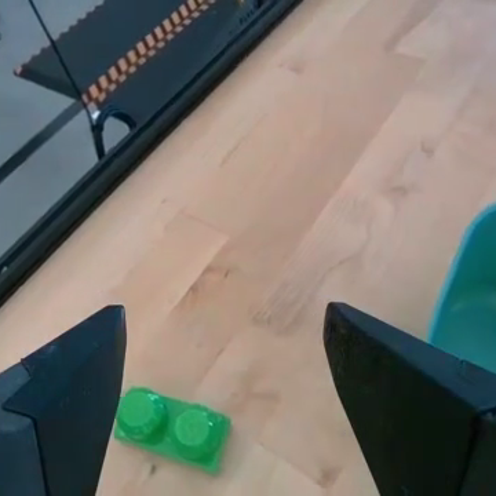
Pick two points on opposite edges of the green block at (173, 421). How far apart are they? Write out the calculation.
Actual size ≈ 3.2 cm
Edge pixels: (162, 455), (181, 399)
Apparent size = √((181 - 162)² + (455 - 399)²) = 59 px
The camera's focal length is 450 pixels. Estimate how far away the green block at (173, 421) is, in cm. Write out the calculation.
Distance = focal length × actual size / apparent size = 450 × 3.2 / 59 = 24.4 cm
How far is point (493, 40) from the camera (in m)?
0.414
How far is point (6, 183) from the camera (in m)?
1.624
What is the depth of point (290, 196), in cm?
35.3
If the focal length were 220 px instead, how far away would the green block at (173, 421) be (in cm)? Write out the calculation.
Distance = focal length × actual size / apparent size = 220 × 3.2 / 59 = 11.9 cm
